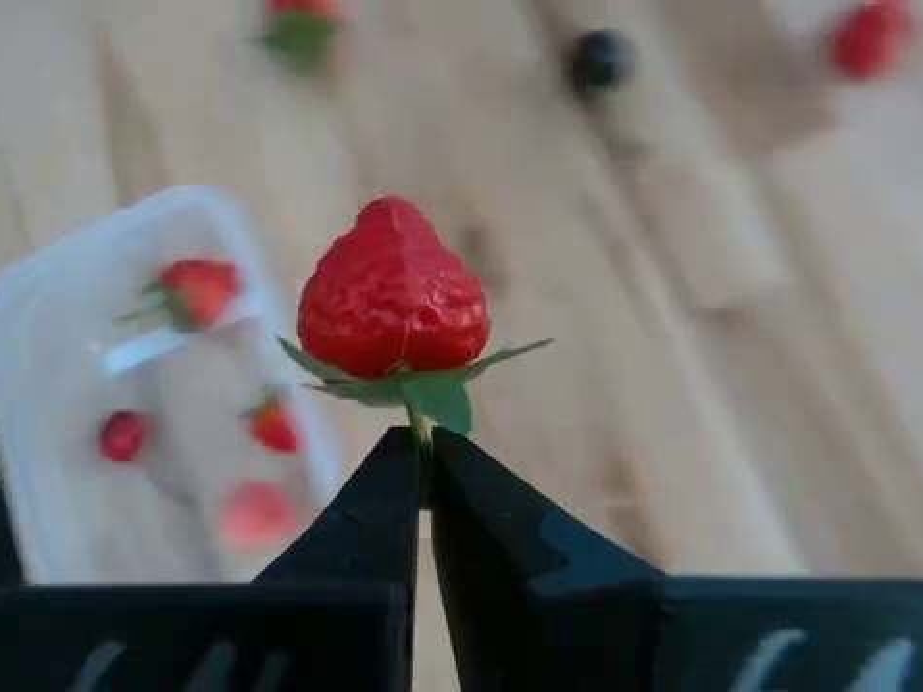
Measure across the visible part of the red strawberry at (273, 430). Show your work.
Physical size ≈ 2.4 cm
Edges: (273, 396), (273, 450)
Apparent size = 450 − 396 = 54 px
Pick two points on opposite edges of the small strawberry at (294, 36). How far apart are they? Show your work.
Physical size ≈ 3.1 cm
Edges: (266, 36), (333, 36)
Apparent size = 333 − 266 = 67 px
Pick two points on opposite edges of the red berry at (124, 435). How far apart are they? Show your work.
Physical size ≈ 2.2 cm
Edges: (124, 412), (124, 462)
Apparent size = 462 − 412 = 50 px
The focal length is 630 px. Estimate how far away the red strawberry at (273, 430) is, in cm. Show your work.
Distance from the camera = focal length × physical size ÷ apparent size = 630 × 2.4 ÷ 54 = 28.0 cm
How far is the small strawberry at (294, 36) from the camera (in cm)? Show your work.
Distance from the camera = focal length × physical size ÷ apparent size = 630 × 3.1 ÷ 67 = 29.1 cm
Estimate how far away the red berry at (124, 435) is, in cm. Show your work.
Distance from the camera = focal length × physical size ÷ apparent size = 630 × 2.2 ÷ 50 = 27.7 cm
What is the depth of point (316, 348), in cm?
10.7
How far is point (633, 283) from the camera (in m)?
0.259
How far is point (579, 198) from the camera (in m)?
0.267
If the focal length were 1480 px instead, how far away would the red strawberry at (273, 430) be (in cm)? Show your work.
Distance from the camera = focal length × physical size ÷ apparent size = 1480 × 2.4 ÷ 54 = 65.8 cm
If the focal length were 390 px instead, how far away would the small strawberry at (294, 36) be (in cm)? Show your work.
Distance from the camera = focal length × physical size ÷ apparent size = 390 × 3.1 ÷ 67 = 18.0 cm
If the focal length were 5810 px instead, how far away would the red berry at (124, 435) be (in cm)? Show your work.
Distance from the camera = focal length × physical size ÷ apparent size = 5810 × 2.2 ÷ 50 = 255.6 cm
